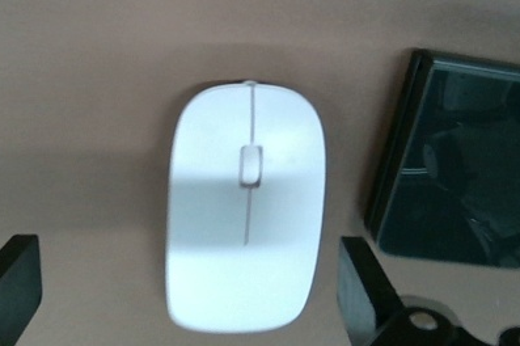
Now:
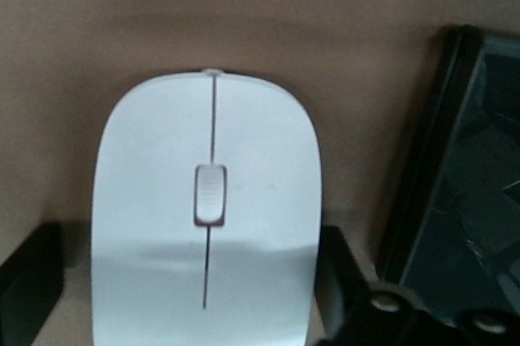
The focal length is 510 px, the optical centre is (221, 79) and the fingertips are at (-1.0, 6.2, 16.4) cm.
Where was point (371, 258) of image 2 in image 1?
[360, 214]
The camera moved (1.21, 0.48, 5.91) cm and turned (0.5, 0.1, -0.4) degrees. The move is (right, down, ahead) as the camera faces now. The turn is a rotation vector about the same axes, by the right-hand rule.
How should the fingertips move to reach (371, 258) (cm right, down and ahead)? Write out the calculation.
Match in image 1: (360, 214)
Lens distortion: small
With the camera's turn undone = (360, 214) rotated by (-0.5, -0.1, 0.4) degrees = (358, 220)
Parallax in y = 220 − 258 = -38 px
Pixels from centre = 220 − 79 = 141 px
Depth = (focal length × move down − pixels from centre × move ahead) / parallax = (510 × 0.48 − 141 × 5.91) / (-38) = (244.8 − 833.31) / (-38) = -588.51 / (-38) = 15.5 cm
Right of the camera = (x − centre x) × depth / focal length = (371 − 221) × 15.5 / 510 = 4.6 cm
Down from the camera = (y − centre y) × depth / focal length = (258 − 79) × 15.5 / 510 = 5.4 cm
Offset = (right, down, depth) − fingertips = (4.6, 5.4, 15.5) − (-1.0, 6.2, 16.4) = (5.6, -0.8, -0.9) cm
If I closed now, would that point be between the fingertips? no
